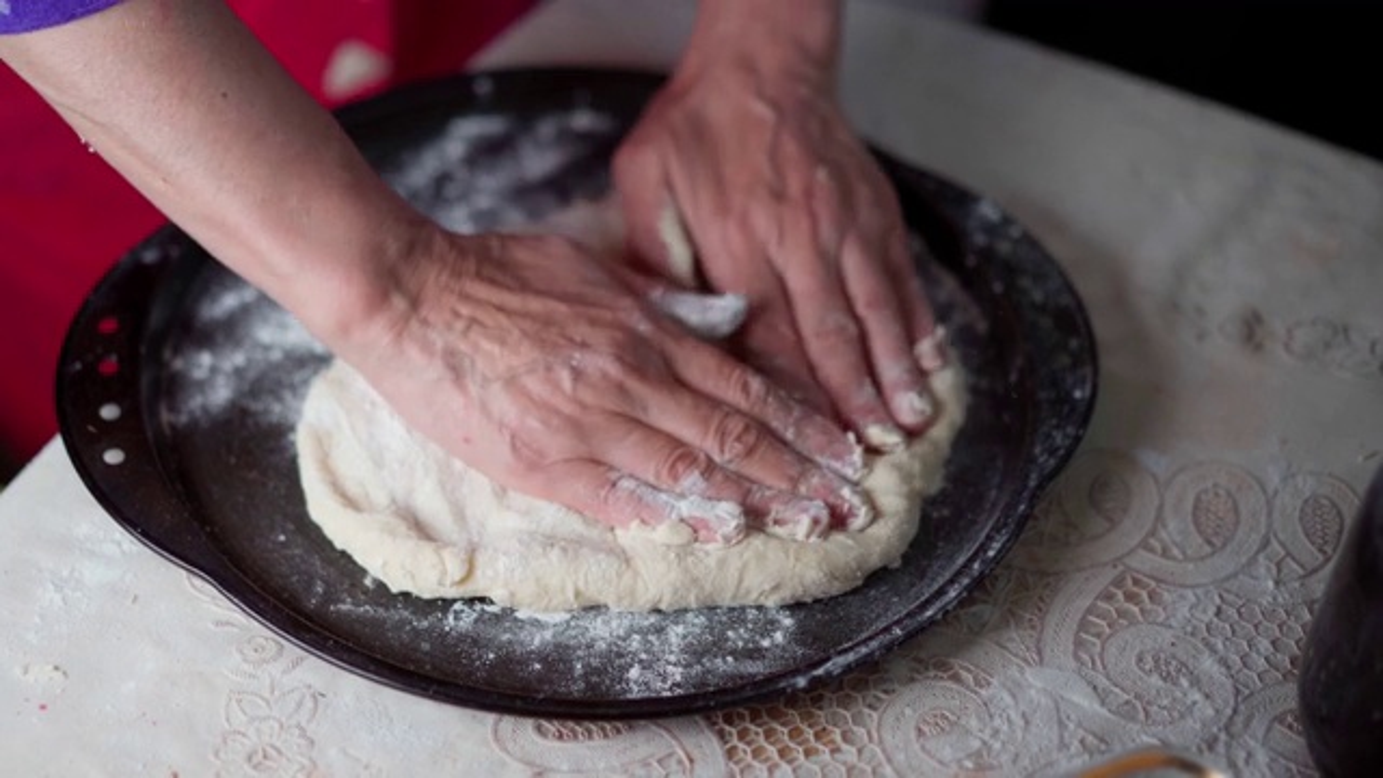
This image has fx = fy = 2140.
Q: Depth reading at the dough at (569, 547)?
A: 67.8cm
